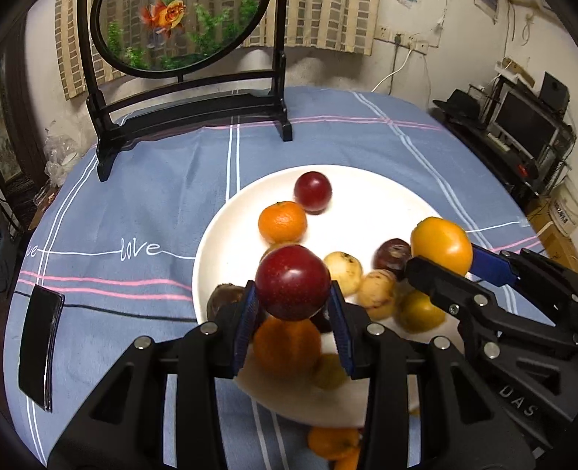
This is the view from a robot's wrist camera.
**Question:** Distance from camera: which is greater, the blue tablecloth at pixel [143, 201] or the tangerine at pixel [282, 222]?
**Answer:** The blue tablecloth.

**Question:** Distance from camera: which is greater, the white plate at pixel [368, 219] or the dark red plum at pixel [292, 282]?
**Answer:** The white plate.

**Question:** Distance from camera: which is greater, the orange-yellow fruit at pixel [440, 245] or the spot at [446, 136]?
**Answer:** The spot at [446, 136].

